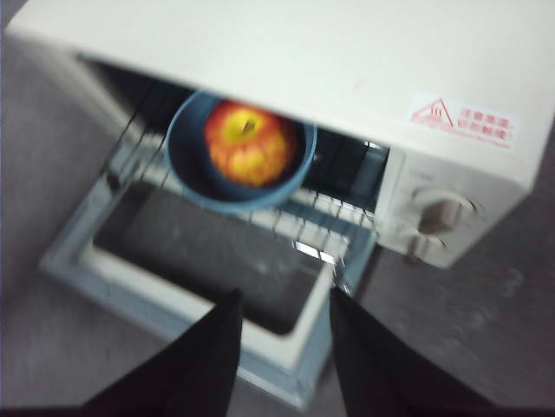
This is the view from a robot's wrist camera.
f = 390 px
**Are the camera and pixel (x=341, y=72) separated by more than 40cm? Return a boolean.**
false

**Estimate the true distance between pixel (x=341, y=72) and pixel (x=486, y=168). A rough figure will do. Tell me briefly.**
Between pixel (x=341, y=72) and pixel (x=486, y=168), the distance is 9cm.

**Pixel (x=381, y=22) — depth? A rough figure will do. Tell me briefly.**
The range from the camera to pixel (x=381, y=22) is 23cm.

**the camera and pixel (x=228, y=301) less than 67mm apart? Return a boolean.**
false

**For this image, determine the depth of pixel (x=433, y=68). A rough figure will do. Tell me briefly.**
The camera is separated from pixel (x=433, y=68) by 21cm.

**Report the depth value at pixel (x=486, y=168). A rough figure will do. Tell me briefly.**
The z-distance from the camera to pixel (x=486, y=168) is 19cm.

